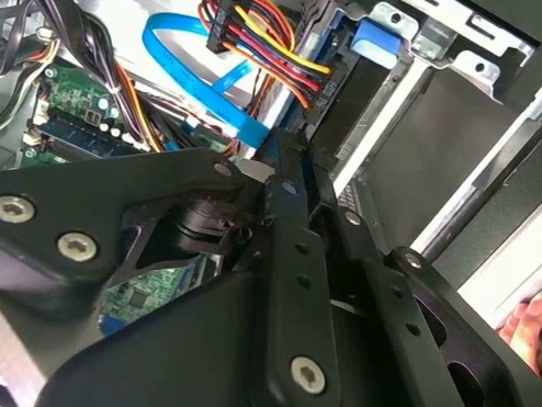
**Does the camera see the spot at pixel 179,51 from a shorter distance than the spot at pixel 202,21?**
nope

**depth from camera for the spot at pixel 459,102
Report lengths in centimetres.**
23.7 centimeters

**Determine the distance from the spot at pixel 413,178 to the spot at pixel 530,43. Report lengths in centimetres.**
12.1 centimeters

**From the camera, how far is the spot at pixel 530,43, in centimetres?**
14.0 centimeters

**Need to know the nearer one: the spot at pixel 413,178 or the spot at pixel 262,293.**
the spot at pixel 262,293

**Estimate the distance from the camera to the spot at pixel 320,285. Report lengths in centimetres.**
8.3 centimeters

**What is the true 3D distance from the spot at pixel 459,102 to the spot at pixel 179,51, in centimetres?**
19.5 centimeters

